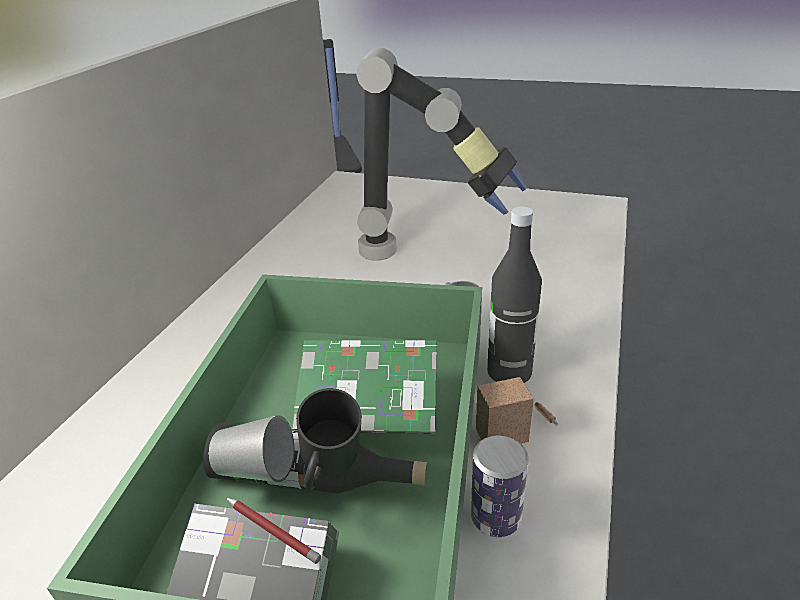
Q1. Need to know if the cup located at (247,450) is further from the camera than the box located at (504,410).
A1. nope

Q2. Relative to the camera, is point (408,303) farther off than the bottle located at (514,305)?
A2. yep

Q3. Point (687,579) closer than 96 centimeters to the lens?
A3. nope

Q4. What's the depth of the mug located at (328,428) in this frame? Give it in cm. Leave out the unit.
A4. 79.1

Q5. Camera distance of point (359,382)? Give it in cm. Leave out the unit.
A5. 85.2

